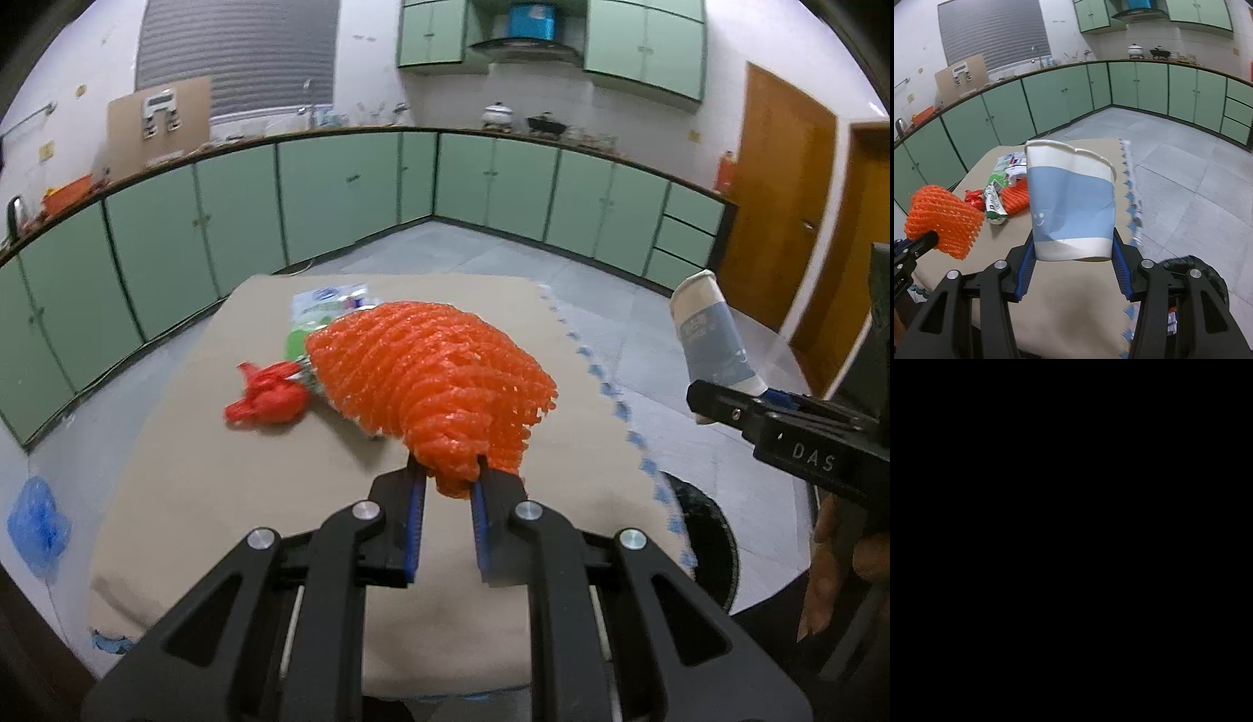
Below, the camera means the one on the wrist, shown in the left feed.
Who's farther from the camera here, pixel [341, 582] or pixel [351, 103]? Pixel [351, 103] is more distant.
Estimate the real-world distance between pixel [658, 357] and pixel [466, 159]. Straight line: 1.88 meters.
Along the viewing direction, how far away is pixel [610, 110]? Looks like 1.81 meters.
Could you estimate how far pixel [481, 600] is from the camera? I'd estimate 0.20 meters.
Find the depth of pixel [436, 230]. 2.45 meters.
How far from the camera would you say pixel [658, 357] is? About 1.36 meters.
What's the z-distance of pixel [466, 159] from the camera? About 2.18 meters from the camera.
